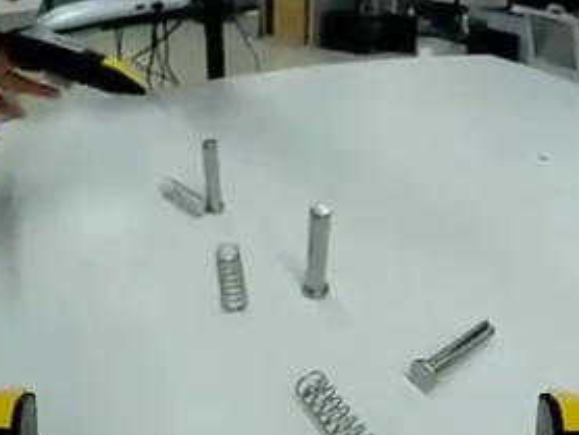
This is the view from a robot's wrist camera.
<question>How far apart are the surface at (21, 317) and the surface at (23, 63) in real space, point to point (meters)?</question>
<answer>0.224</answer>
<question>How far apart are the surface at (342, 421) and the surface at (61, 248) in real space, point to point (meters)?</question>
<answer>0.236</answer>
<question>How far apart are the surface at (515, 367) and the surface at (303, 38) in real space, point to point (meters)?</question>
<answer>5.352</answer>
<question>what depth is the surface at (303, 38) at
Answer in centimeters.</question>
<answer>506.2</answer>
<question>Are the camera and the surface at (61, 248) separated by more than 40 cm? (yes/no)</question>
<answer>No.</answer>
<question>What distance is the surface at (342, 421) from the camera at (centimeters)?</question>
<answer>18.8</answer>
